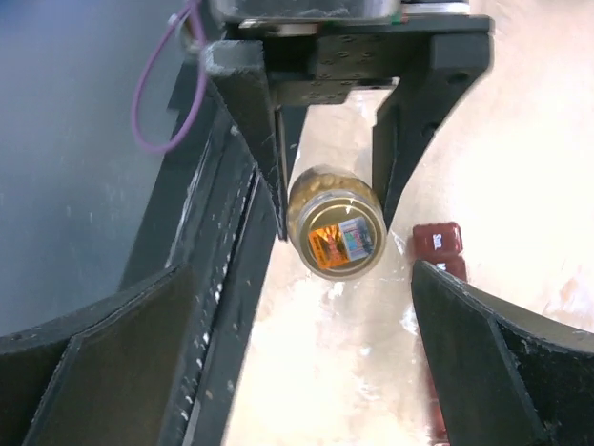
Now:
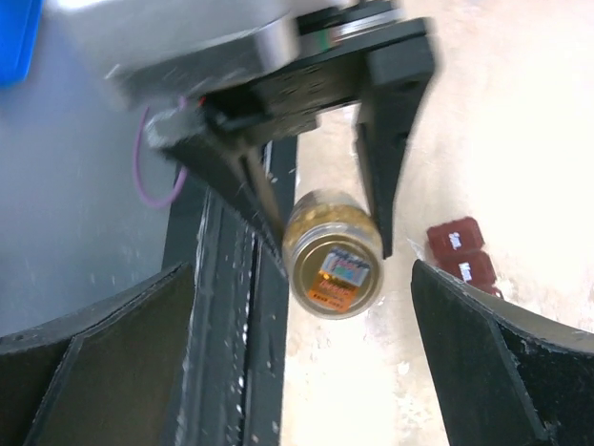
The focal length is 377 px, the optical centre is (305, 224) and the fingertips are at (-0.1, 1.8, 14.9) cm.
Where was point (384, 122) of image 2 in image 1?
[419, 109]
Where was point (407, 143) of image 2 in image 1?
[434, 134]
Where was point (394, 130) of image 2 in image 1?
[426, 118]
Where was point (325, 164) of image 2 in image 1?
[327, 146]
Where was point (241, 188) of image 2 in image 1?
[269, 138]
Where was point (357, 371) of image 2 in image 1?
[320, 346]
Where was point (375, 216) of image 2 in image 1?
[382, 198]
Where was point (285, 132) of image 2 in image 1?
[313, 99]
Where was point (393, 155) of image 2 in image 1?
[418, 141]
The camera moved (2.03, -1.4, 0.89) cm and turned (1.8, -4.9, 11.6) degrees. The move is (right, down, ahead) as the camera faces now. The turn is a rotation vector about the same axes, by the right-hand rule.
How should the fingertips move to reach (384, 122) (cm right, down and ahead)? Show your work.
In image 1: (419, 109)
Lens distortion: small
With the camera's turn undone = (419, 109) rotated by (-1.8, 4.9, -11.6) degrees = (429, 95)
Disparity in x = 429 - 384 = 45 px
Pixels from centre = 429 - 305 = 124 px
Depth = (focal length · move right - pixels from centre · move ahead) / disparity = (377 · 2.03 - 124 · 0.89) / 45 = (765.31 - 110.36) / 45 = 654.95 / 45 = 14.6 cm
Right of the camera = (x - centre x) · depth / focal length = (384 - 305) · 14.6 / 377 = 3.1 cm
Down from the camera = (y - centre y) · depth / focal length = (122 - 224) · 14.6 / 377 = -4.0 cm
From the fingertips = (right, down, depth) - fingertips = (3.1, -4.0, 14.6) - (-0.1, 1.8, 14.9) = (3.2, -5.8, -0.3) cm
If I closed now, would that point be between the fingertips? no
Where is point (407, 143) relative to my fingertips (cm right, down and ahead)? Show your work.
In image 1: (434, 134)
Lens distortion: small
With the camera's turn undone = (434, 134) rotated by (-1.8, 4.9, -11.6) degrees = (449, 116)
Disparity in x = 449 - 407 = 42 px
Pixels from centre = 449 - 305 = 144 px
Depth = (focal length · move right - pixels from centre · move ahead) / disparity = (377 · 2.03 - 144 · 0.89) / 42 = (765.31 - 128.16) / 42 = 637.15 / 42 = 15.2 cm
Right of the camera = (x - centre x) · depth / focal length = (407 - 305) · 15.2 / 377 = 4.1 cm
Down from the camera = (y - centre y) · depth / focal length = (143 - 224) · 15.2 / 377 = -3.3 cm
From the fingertips = (right, down, depth) - fingertips = (4.1, -3.3, 15.2) - (-0.1, 1.8, 14.9) = (4.2, -5.1, 0.3) cm
If I closed now, would that point be between the fingertips? no
